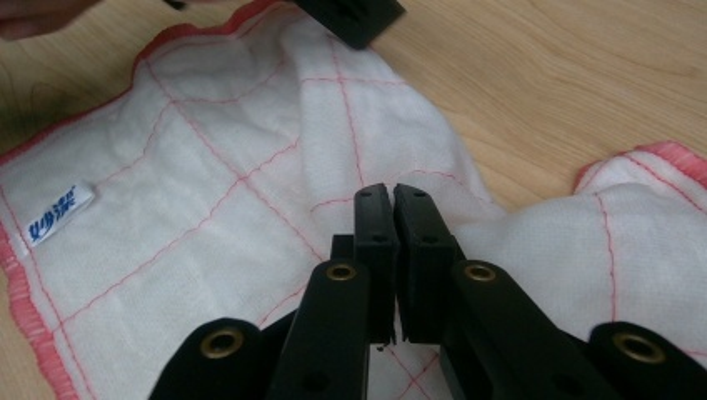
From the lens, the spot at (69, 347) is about 12.3 centimetres away.
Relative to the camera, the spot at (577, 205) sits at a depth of 12.5 centimetres.
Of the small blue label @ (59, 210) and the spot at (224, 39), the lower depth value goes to the small blue label @ (59, 210).
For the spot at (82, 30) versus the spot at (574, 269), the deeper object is the spot at (82, 30).
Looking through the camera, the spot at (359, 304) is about 6.4 centimetres away.
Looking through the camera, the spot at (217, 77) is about 17.9 centimetres away.
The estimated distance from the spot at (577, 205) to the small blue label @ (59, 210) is 20.1 centimetres.
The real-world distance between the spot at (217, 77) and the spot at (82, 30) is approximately 9.8 centimetres.
